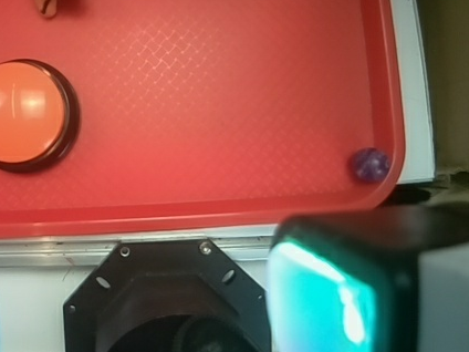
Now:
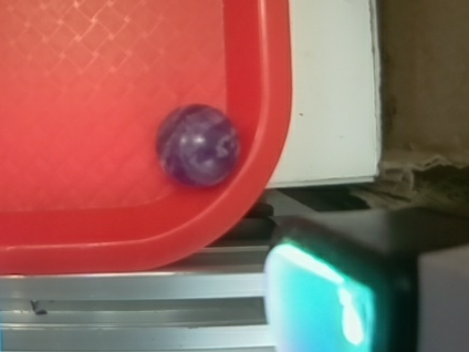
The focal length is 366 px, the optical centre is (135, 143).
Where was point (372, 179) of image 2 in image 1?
[431, 180]
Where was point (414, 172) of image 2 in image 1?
[450, 175]
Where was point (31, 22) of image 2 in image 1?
[294, 113]
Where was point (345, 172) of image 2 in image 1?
[421, 176]
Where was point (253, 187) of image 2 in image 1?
[393, 180]
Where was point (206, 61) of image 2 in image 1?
[364, 129]
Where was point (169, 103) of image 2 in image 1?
[350, 147]
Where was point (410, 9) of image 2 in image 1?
[445, 105]
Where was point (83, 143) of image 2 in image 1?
[316, 164]
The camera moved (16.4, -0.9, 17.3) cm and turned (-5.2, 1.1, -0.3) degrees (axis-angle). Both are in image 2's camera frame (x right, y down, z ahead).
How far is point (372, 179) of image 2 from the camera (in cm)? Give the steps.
Match in image 1: (431, 180)
Lens distortion: too large to triangulate
Depth by eye: about 13.6 cm
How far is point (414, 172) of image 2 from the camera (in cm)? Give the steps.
Match in image 1: (450, 175)
Lens distortion: too large to triangulate
Depth by eye: about 12.5 cm
